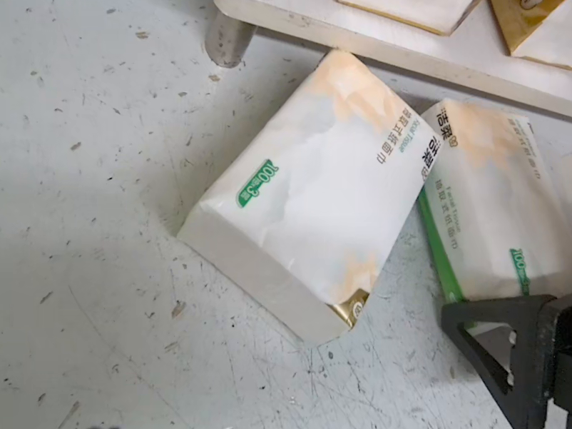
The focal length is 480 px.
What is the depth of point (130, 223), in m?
0.236
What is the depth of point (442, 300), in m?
0.315
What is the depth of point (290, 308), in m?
0.232
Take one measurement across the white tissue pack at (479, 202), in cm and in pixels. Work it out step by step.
Physical span: about 9.1 cm
Edge pixels: (421, 217), (551, 185)
Span in pixels = sqrt((551 - 421)^2 + (217 - 185)^2) = 134 px
